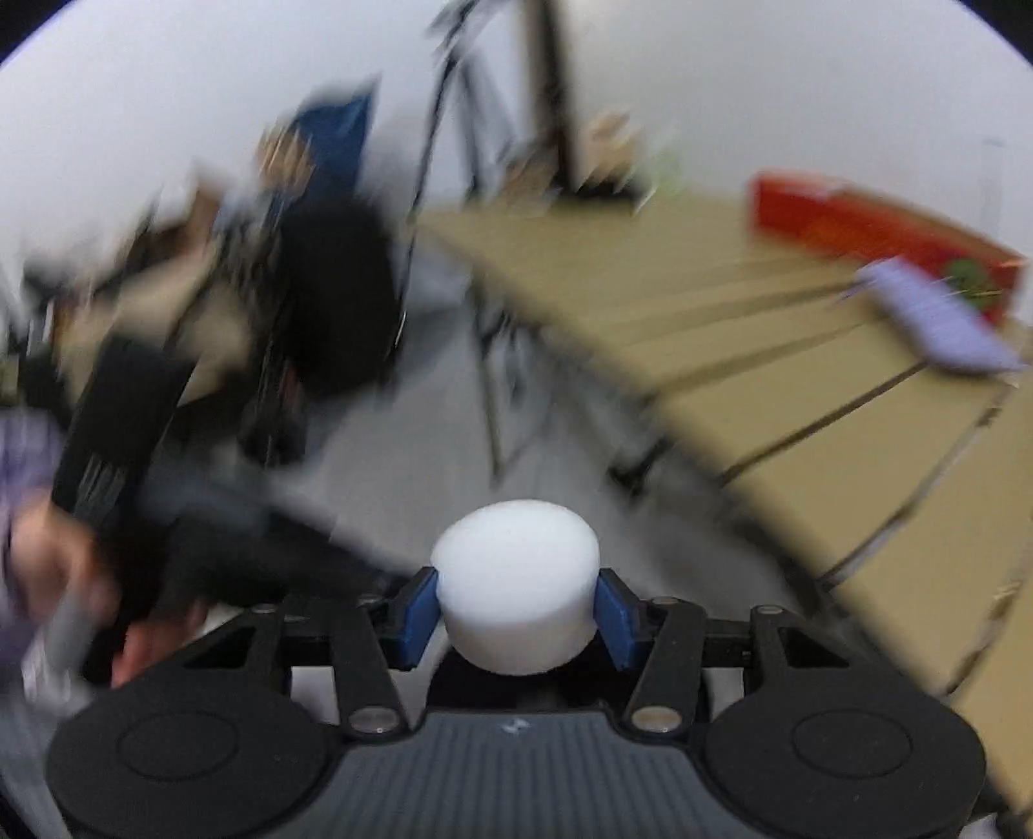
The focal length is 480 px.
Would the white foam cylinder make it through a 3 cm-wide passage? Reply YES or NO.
NO.
